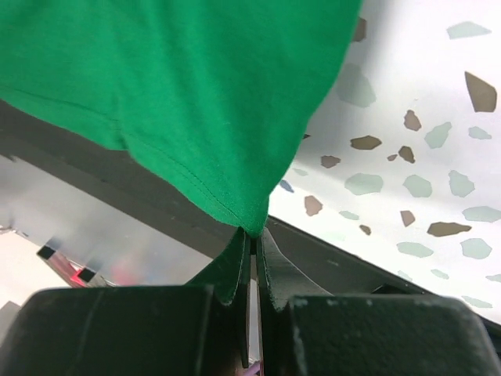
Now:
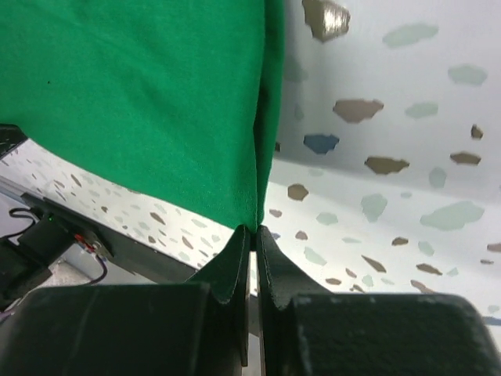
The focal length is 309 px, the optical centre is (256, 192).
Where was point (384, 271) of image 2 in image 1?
[490, 110]
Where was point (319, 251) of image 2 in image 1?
[374, 70]
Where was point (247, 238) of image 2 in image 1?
on the gripper
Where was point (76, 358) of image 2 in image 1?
on the gripper
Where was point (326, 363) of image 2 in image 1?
on the gripper
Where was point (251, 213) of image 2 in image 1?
moved
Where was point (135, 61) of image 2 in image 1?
out of view
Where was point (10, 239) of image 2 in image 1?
out of view
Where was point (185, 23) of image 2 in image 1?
out of view
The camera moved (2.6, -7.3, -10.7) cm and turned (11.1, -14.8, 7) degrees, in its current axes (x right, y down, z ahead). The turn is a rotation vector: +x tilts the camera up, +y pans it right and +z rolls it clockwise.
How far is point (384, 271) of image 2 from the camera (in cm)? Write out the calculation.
Same point in image 1: (490, 110)
Lens distortion: small
With the camera's turn undone = (490, 110) rotated by (-11.1, 14.8, -7) degrees = (620, 119)
Parallax in x = 620 - 384 = 236 px
Pixels from centre = 620 - 256 = 364 px
Depth = (focal length * move right - pixels from centre * move ahead) / parallax = (309 * 2.6 - 364 * (-10.7)) / 236 = (803.4 - (-3894.8)) / 236 = 4698.2 / 236 = 19.9 cm
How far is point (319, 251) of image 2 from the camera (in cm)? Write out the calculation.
Same point in image 1: (374, 70)
Lens distortion: small
With the camera's turn undone = (374, 70) rotated by (-11.1, 14.8, -7) degrees = (452, 104)
Parallax in y = 104 - 251 = -147 px
Pixels from centre = 104 - 192 = -88 px
Depth = (focal length * move down - pixels from centre * move ahead) / parallax = (309 * (-7.3) - (-88) * (-10.7)) / (-147) = (-2255.7 - 941.6) / (-147) = -3197.3 / (-147) = 21.8 cm
